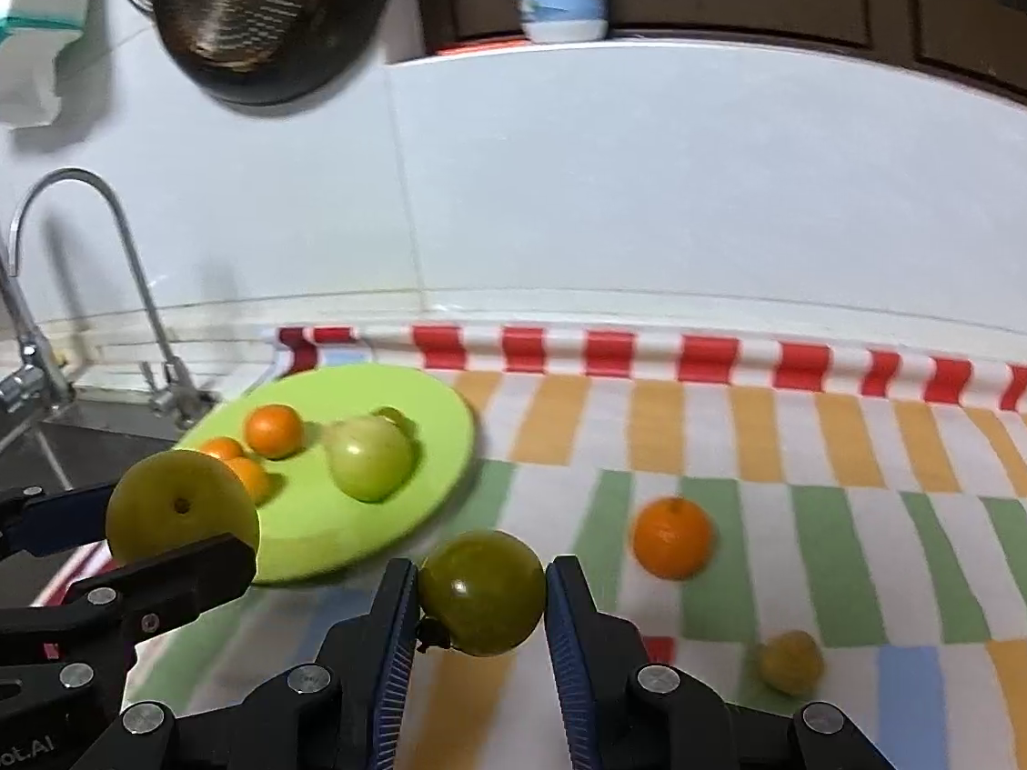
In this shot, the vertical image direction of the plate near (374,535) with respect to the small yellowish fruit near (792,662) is up.
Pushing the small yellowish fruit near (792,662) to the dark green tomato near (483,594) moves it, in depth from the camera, closer
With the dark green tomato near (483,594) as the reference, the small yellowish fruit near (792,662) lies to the right in the picture.
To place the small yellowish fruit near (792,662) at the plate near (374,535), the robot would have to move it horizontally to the left in the image.
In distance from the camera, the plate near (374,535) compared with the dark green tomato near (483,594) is farther.
